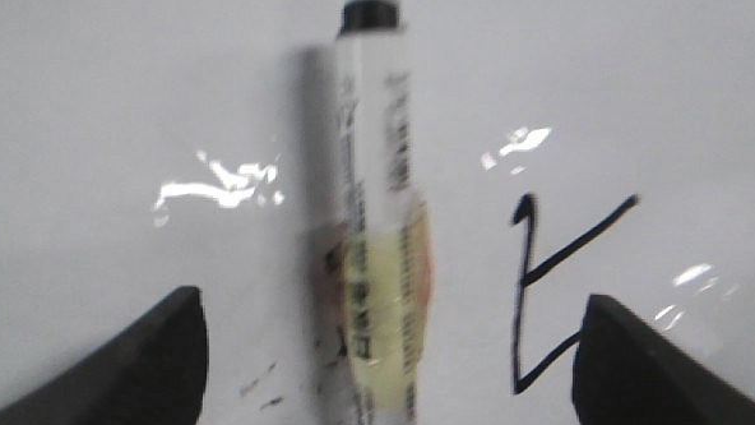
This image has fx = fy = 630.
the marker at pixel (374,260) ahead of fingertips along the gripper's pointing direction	0.02 metres
